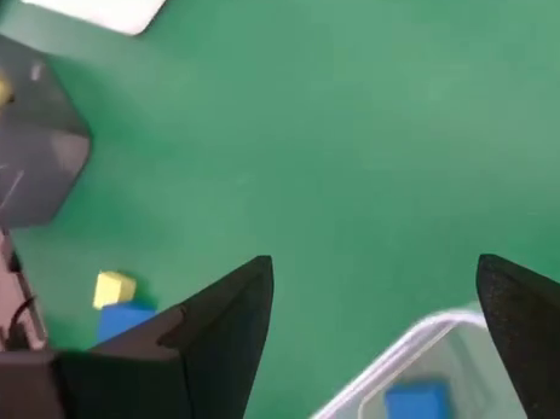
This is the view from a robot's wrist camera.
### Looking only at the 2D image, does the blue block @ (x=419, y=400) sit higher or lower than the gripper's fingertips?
lower

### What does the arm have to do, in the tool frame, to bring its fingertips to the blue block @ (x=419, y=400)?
0.034 m right, then 0.116 m down, then 0.062 m forward

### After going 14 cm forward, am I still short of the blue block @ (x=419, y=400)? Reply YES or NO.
NO

